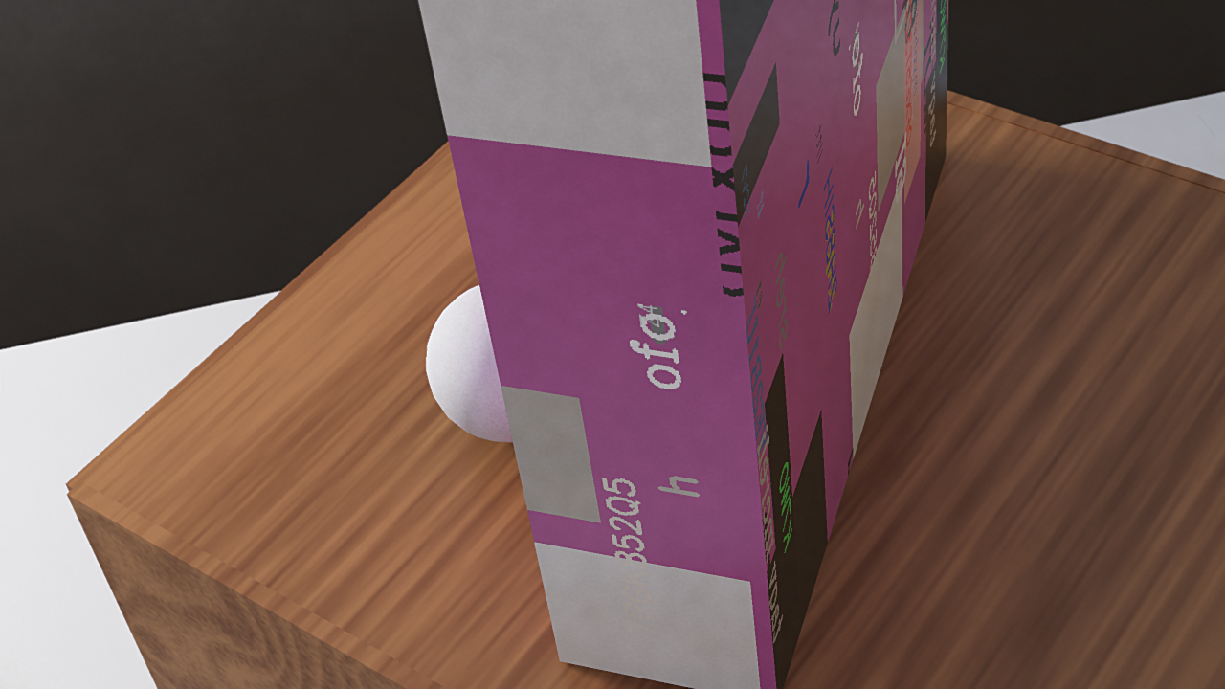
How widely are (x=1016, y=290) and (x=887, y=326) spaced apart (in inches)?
1.69

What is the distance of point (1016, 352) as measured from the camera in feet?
1.72

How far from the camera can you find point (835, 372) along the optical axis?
1.513 ft

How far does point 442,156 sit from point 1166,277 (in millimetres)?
224

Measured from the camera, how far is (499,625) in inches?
18.81

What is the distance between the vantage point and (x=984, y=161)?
58.2 cm

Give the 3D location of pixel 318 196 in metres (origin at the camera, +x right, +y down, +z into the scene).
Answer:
(-0.189, -0.095, 1.245)

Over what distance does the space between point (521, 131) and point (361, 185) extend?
91.1cm

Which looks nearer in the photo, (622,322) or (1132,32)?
(622,322)

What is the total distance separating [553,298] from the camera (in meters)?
0.38

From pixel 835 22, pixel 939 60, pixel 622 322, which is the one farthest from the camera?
pixel 939 60

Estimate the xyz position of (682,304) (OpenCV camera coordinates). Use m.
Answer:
(0.013, -0.007, 0.366)

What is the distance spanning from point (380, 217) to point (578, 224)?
0.24 metres

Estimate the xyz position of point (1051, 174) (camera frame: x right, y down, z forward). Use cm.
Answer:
(13.0, -5.0, 57.4)

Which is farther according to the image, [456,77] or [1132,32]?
[1132,32]

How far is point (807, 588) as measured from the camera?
466 mm

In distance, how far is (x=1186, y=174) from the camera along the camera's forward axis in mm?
567

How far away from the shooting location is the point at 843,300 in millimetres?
457

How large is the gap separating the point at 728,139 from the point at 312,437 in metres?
0.23

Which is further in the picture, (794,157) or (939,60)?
(939,60)

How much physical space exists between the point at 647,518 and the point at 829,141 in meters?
0.09

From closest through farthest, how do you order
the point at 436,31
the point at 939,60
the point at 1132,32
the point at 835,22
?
the point at 436,31 → the point at 835,22 → the point at 939,60 → the point at 1132,32

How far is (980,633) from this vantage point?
46.1 cm
